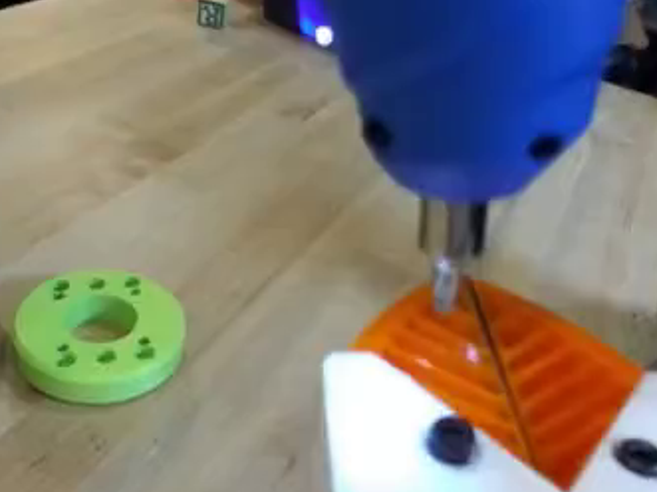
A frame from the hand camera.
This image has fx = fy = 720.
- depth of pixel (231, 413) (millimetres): 363
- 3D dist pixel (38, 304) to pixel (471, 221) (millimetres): 307
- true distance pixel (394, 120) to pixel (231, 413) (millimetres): 280
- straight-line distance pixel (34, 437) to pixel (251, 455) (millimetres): 101
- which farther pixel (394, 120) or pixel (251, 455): pixel (251, 455)
